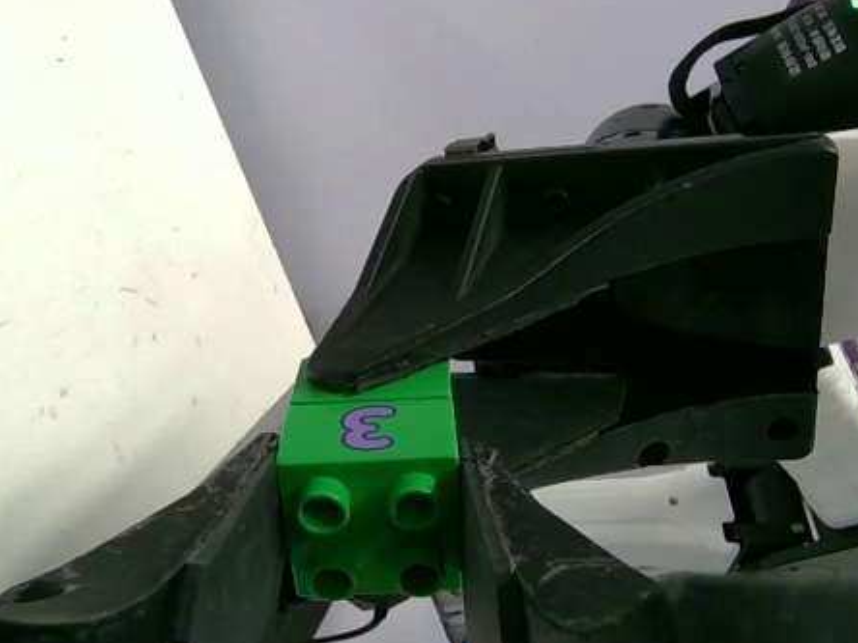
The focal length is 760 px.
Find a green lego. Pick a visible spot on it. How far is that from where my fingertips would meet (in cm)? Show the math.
Where the fingertips would meet: pixel (373, 455), depth ~ 14.9 cm
Green lego: pixel (370, 458), depth ~ 13.0 cm
Forward = object depth - fingertip depth = 13.0 - 14.9 = -1.9 cm
Right of the fingertips ~ 0.0 cm
Down from the fingertips ~ -0.2 cm
Total distance = sqrt(forward**2 + right**2 + down**2) = sqrt((-1.9)**2 + 0.0**2 + (-0.2)**2) = 1.9 cm
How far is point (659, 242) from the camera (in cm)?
17.1
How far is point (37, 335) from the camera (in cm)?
43.5
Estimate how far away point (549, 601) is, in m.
0.070
